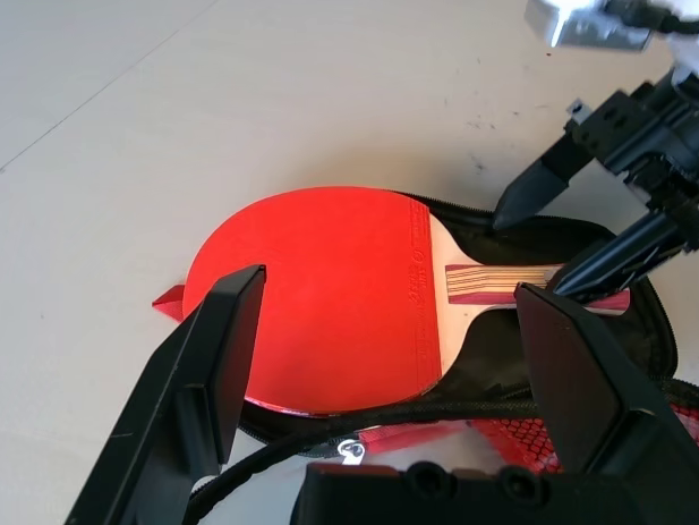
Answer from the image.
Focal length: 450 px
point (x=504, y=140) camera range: 35 cm.
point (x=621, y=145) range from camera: 21 cm.
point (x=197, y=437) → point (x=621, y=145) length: 22 cm.
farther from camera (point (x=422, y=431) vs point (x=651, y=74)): Point (x=651, y=74).
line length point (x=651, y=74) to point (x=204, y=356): 45 cm.
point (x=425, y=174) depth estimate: 34 cm.
